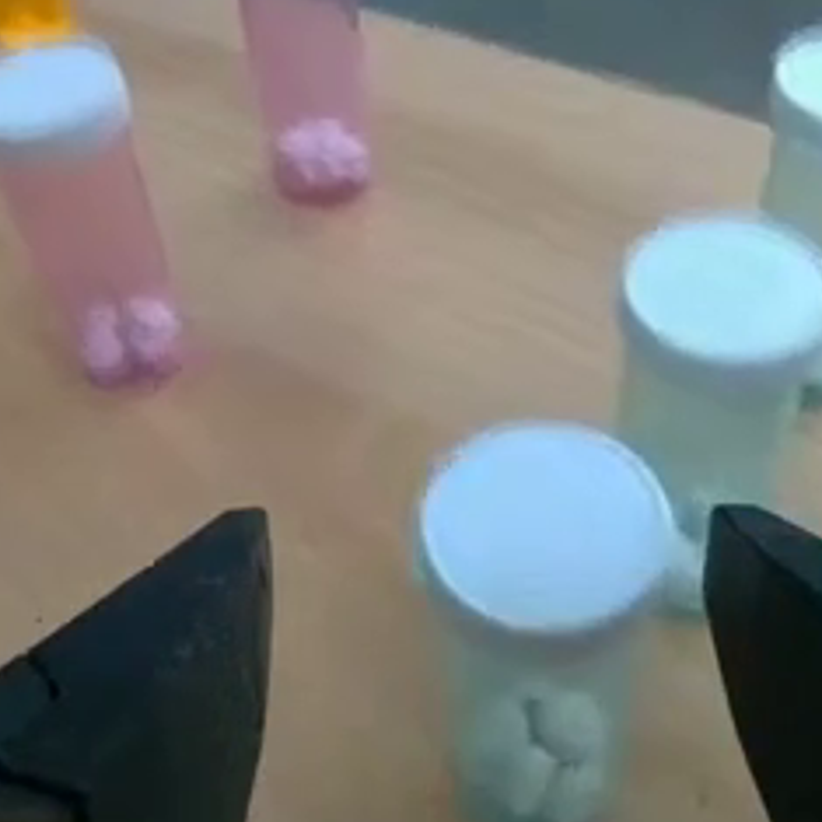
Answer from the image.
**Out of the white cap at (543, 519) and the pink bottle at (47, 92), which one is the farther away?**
the pink bottle

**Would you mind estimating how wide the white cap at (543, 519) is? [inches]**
1.0in

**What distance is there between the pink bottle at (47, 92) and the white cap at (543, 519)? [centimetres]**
11.1cm

